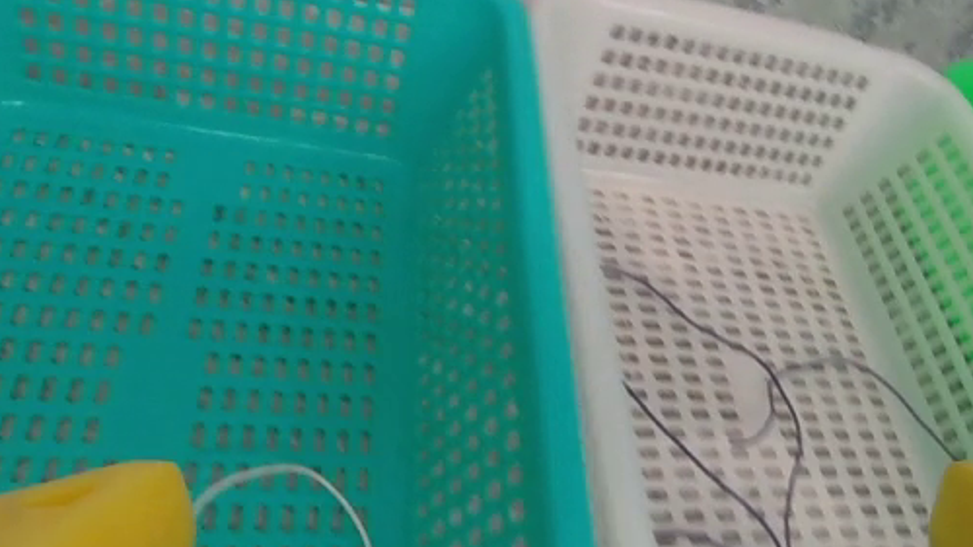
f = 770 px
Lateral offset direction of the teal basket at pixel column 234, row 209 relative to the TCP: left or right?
Hmm, left.
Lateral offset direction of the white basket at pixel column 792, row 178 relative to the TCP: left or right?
Hmm, right.
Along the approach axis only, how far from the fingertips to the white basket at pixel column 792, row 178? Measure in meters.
About 0.374 m along the axis.
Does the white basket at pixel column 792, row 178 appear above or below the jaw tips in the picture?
The white basket at pixel column 792, row 178 appears above the jaw tips in the picture.
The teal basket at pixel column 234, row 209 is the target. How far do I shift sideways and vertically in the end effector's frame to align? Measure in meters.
It's 0.149 m left and 0.076 m down.
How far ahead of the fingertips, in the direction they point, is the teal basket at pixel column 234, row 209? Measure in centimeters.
Roughly 24.9 cm.
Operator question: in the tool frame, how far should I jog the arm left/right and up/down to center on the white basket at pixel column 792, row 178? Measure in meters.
Shift 0.147 m right and 0.111 m down.
